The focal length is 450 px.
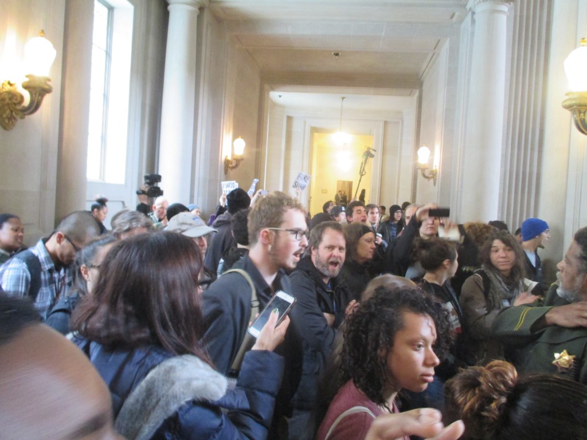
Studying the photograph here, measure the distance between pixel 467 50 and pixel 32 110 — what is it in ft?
26.4

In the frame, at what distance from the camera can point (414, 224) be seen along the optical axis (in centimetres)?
411

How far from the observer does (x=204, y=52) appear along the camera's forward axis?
9758 millimetres

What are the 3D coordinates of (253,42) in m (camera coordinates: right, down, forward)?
(-1.06, -4.68, 11.76)

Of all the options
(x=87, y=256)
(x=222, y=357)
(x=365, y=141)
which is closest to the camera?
(x=222, y=357)

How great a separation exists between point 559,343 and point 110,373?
181cm

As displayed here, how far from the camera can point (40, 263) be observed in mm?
2900

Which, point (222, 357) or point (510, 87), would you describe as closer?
point (222, 357)

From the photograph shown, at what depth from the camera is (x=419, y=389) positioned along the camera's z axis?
5.59 ft

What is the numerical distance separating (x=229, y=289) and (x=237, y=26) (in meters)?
10.1

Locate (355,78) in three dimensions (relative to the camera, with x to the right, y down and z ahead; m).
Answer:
(2.03, -4.62, 14.57)

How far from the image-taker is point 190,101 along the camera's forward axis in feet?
30.9

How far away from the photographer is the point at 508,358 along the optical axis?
2393mm

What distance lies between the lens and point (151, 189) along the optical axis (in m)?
7.03

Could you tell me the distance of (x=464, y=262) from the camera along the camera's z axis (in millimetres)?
3947

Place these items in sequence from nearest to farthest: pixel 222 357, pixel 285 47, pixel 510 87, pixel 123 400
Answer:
1. pixel 123 400
2. pixel 222 357
3. pixel 510 87
4. pixel 285 47

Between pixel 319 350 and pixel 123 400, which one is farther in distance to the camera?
pixel 319 350

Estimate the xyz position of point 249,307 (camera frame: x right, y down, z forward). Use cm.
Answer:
(-21, 41, 208)

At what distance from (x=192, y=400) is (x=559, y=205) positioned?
5.87 m

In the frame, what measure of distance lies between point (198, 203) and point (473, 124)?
5902 millimetres

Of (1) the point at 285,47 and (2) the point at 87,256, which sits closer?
(2) the point at 87,256

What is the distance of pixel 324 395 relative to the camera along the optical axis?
184cm

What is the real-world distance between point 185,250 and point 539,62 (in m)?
8.75
